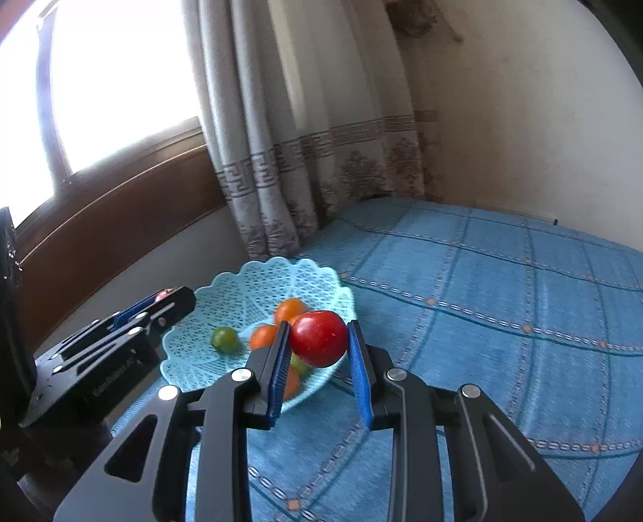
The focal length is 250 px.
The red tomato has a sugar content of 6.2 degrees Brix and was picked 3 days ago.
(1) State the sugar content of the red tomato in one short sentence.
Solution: The red tomato's sugar content is 6.2 degrees Brix.
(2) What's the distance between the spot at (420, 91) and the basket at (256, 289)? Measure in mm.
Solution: 998 millimetres
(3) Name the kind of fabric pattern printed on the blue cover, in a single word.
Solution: Denim
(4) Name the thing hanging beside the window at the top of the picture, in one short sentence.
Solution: It is a curtain.
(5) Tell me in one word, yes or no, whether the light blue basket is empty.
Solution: No
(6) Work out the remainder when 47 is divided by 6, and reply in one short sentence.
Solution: The remainder is 5.
